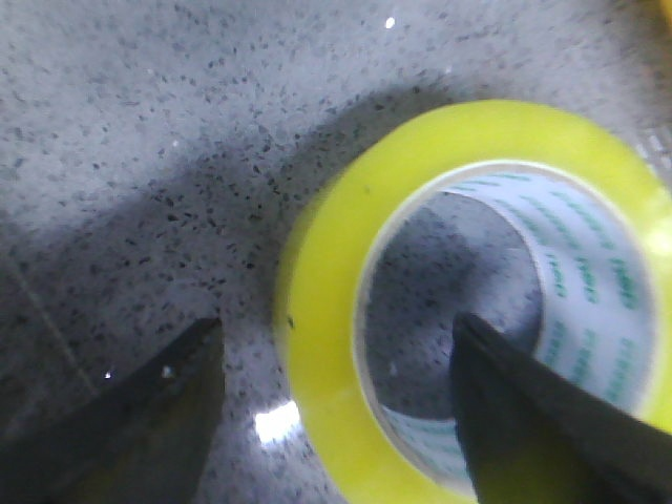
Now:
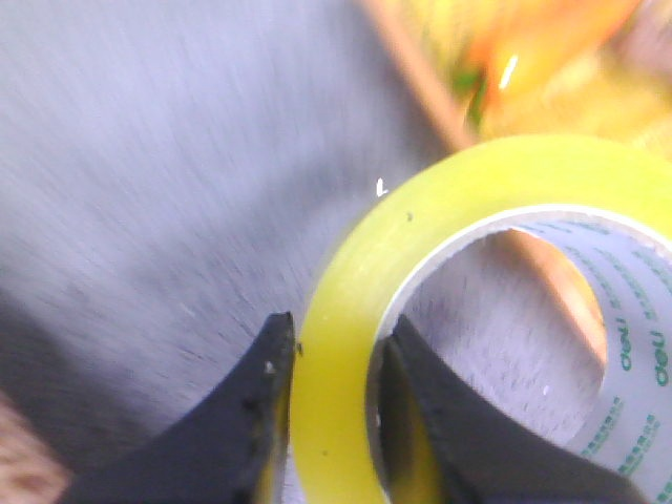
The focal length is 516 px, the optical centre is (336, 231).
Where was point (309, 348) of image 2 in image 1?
moved
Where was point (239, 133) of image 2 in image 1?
out of view
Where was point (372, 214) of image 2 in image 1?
moved
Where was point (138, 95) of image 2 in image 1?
out of view
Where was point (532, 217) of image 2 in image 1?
moved
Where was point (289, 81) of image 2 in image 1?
out of view
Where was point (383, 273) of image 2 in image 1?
moved
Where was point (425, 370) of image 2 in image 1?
on the gripper
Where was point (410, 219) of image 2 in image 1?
moved
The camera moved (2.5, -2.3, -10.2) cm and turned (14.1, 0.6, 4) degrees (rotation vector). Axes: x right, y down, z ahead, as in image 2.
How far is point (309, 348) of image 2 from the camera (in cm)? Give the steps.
In image 1: it moved, so can't triangulate
Depth by eye ~ 10.6 cm
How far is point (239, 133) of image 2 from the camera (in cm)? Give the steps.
In image 1: out of view, so can't triangulate
Depth by eye ~ 28.0 cm
